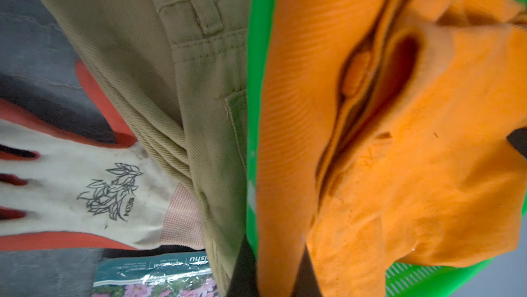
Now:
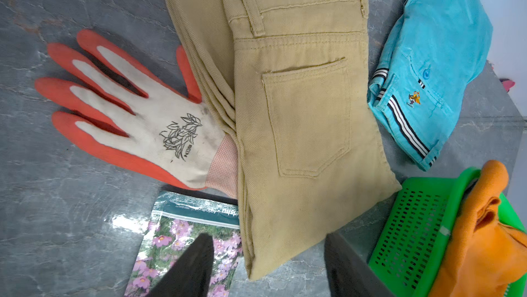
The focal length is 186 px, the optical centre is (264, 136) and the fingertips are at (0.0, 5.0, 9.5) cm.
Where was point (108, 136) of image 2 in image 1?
out of view
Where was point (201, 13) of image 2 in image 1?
out of view
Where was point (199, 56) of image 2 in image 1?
[111, 84]
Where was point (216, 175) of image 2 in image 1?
[174, 228]
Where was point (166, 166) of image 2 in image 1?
[101, 232]
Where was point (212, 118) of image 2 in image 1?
[155, 163]
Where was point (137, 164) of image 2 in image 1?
[53, 241]
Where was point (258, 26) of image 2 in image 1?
[208, 14]
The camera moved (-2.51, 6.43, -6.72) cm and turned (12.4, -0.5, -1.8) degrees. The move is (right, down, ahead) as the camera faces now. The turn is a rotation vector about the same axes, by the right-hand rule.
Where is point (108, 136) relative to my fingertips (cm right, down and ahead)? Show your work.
Match in image 1: out of view, so can't triangulate
Depth by eye ≈ 16.4 cm
Right of the camera = (x - centre x) · depth / focal length = (108 - 264) · 16.4 / 186 = -13.8 cm
Down from the camera = (y - centre y) · depth / focal length = (136 - 136) · 16.4 / 186 = 0.0 cm
From the fingertips = (right, down, depth) - fingertips = (-13.8, 0.0, 16.4) - (0.0, 5.0, 9.5) = (-13.8, -5.0, 6.9) cm
Would closing now pinch that exact spot? no
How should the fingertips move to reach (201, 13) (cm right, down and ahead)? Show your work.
Match in image 1: out of view, so can't triangulate
Depth by eye ≈ 18.5 cm
Right of the camera ≈ -6.3 cm
Down from the camera ≈ -11.5 cm
From the fingertips = (right, down, depth) - fingertips = (-6.3, -11.5, 18.5) - (0.0, 5.0, 9.5) = (-6.3, -16.5, 9.0) cm
Would closing now pinch that exact spot? no
